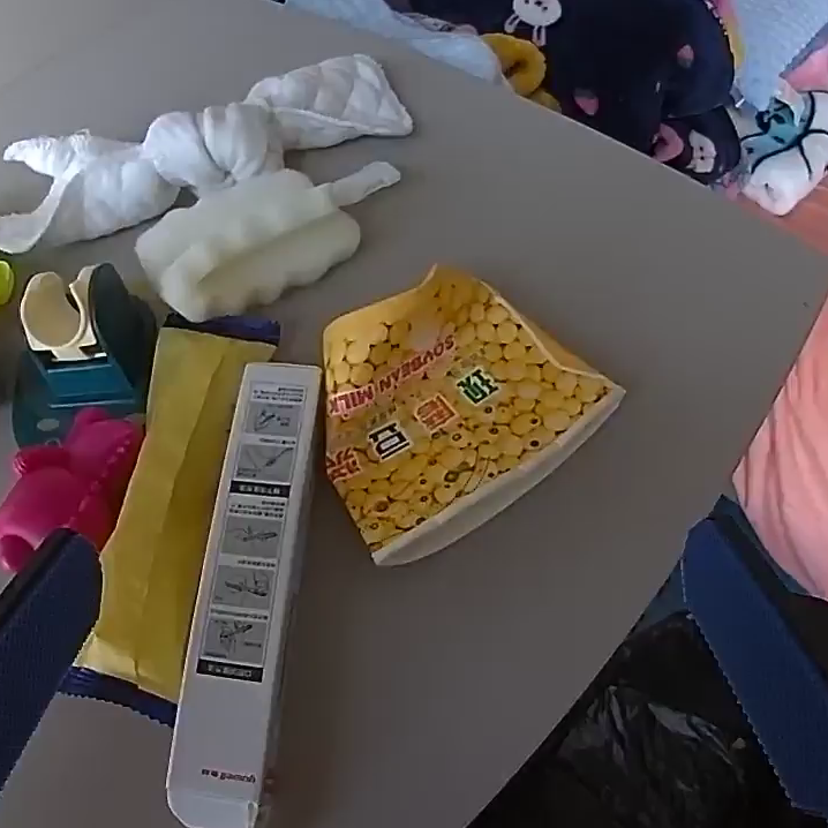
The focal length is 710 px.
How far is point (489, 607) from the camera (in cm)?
20.8
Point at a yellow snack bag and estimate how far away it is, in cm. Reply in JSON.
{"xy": [458, 406], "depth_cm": 23.8}
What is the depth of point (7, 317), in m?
0.292
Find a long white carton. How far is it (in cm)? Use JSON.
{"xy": [220, 734], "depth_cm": 16.3}
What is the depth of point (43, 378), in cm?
27.0
